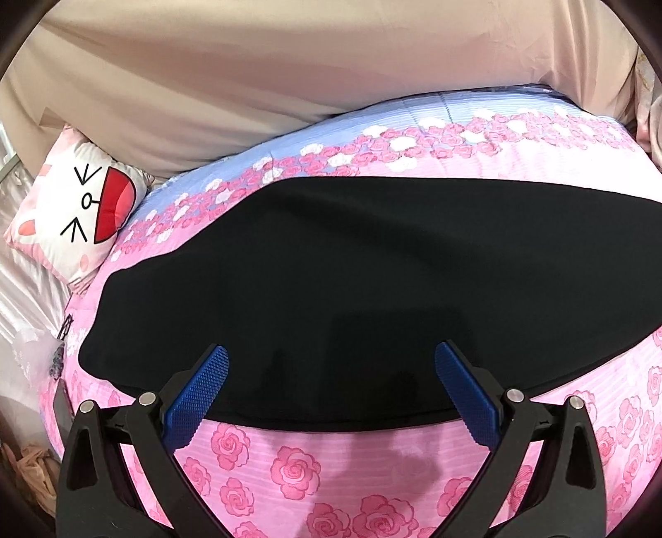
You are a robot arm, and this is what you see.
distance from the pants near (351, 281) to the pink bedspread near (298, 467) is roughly 14 cm
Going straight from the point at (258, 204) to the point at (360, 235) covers 12 cm.
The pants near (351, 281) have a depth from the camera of 19 cm.
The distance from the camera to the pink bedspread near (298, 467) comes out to 12 cm.
